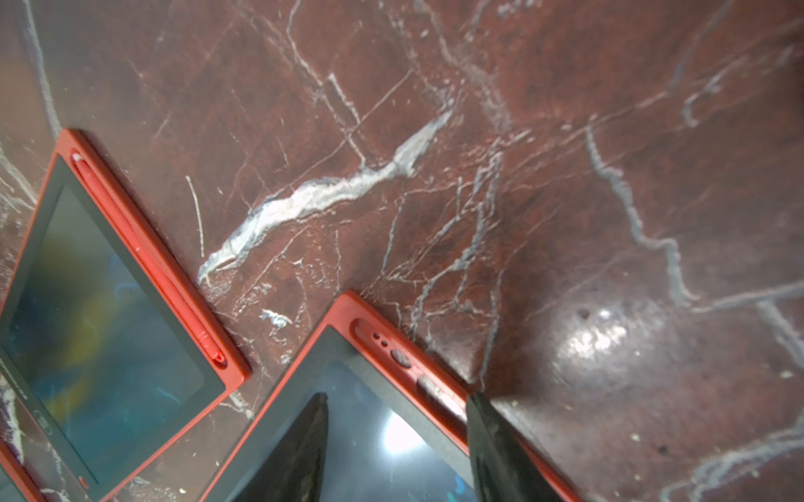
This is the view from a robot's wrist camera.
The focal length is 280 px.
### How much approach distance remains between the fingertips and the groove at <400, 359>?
Estimated 0.5 inches.

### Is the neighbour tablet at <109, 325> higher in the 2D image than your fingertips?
Yes.

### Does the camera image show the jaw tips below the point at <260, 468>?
No.

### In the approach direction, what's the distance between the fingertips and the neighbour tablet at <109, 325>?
Close to 2.4 inches.

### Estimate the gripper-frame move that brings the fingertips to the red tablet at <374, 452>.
Measured from the fingertips in the end effector's frame, the red tablet at <374, 452> lies 0.4 inches left, 1.4 inches down and 0.2 inches forward.

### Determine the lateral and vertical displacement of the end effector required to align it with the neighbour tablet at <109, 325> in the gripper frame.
The gripper should go 6.4 inches left and 0.8 inches down.

